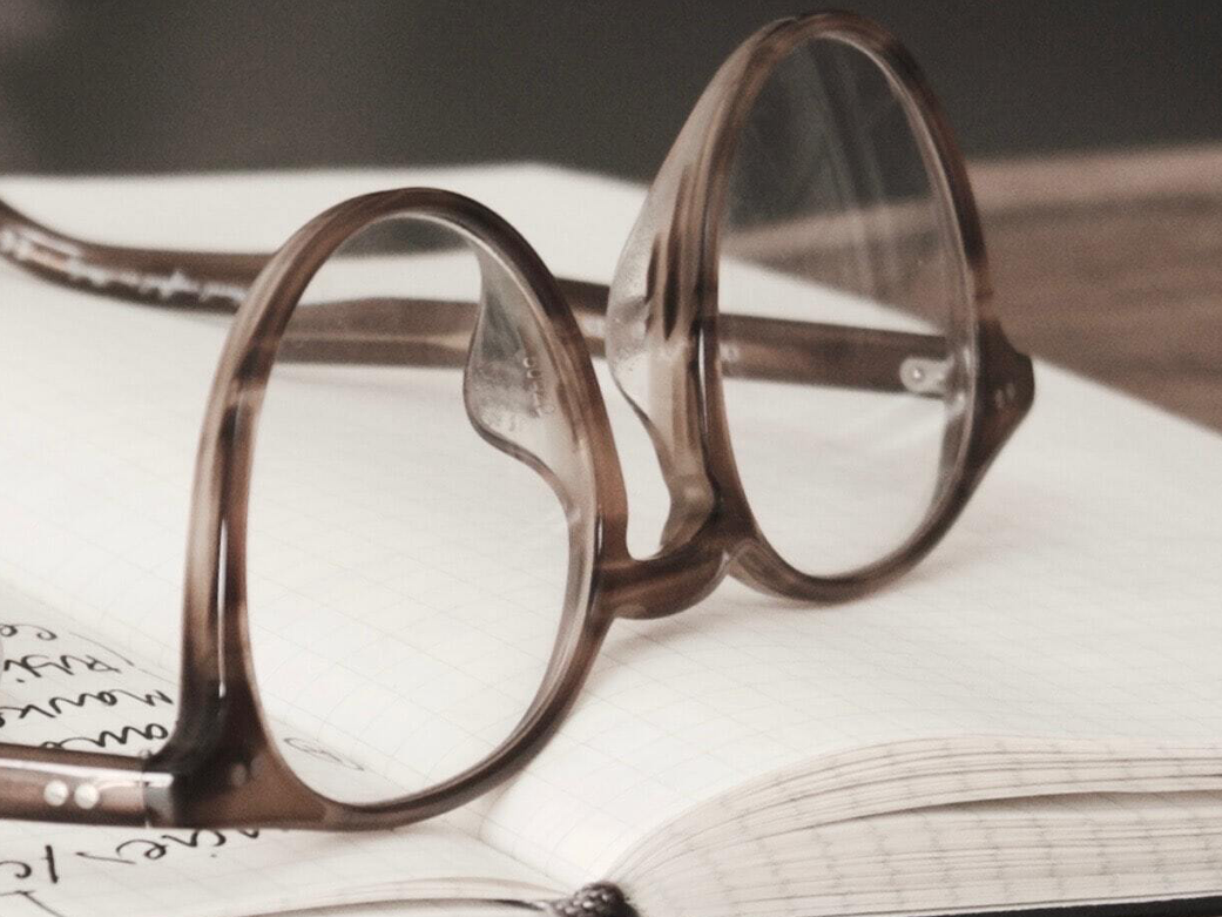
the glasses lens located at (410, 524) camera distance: 27.8 centimetres.
